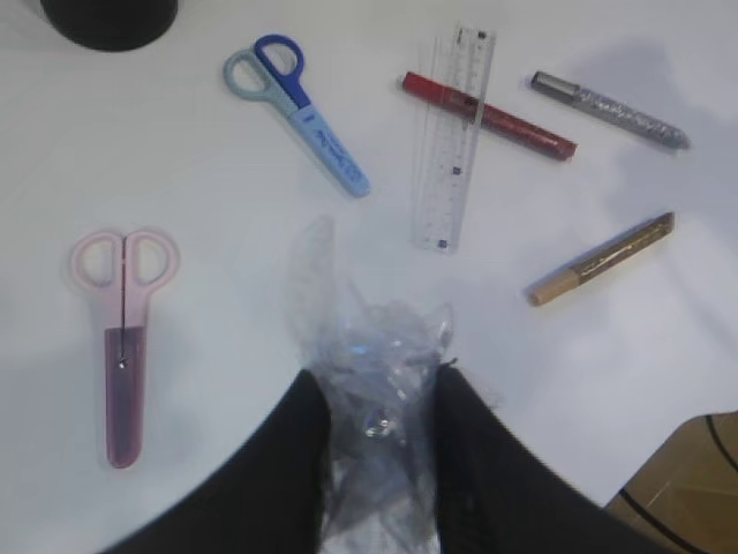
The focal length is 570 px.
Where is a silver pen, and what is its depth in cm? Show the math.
Location: (582, 98)
Edge pixels: (533, 77), (689, 144)
Apparent size = sqrt((689 - 533)^2 + (144 - 77)^2) = 170 px
Real size ≈ 12.8 cm
Depth = focal length * real size / apparent size = 570 * 12.8 / 170 = 42.9 cm
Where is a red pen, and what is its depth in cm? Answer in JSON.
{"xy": [444, 97], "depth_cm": 38.7}
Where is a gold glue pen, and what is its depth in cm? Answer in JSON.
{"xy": [654, 230], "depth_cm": 39.0}
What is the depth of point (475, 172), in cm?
38.2
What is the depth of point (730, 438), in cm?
37.1
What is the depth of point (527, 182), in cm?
39.0
